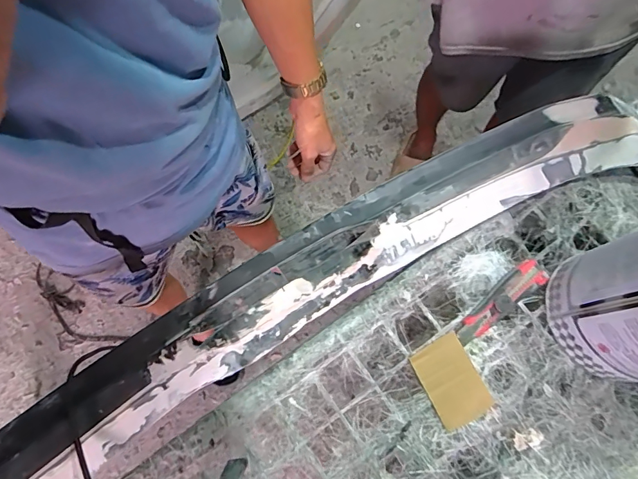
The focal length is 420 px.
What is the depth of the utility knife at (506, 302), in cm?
53.0
